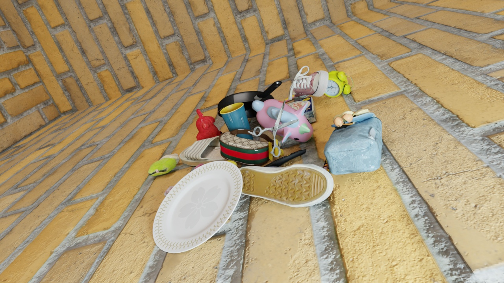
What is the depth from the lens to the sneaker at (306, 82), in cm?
125.2
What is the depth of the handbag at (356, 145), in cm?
79.2
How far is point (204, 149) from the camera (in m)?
1.08
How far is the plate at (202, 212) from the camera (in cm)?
80.8
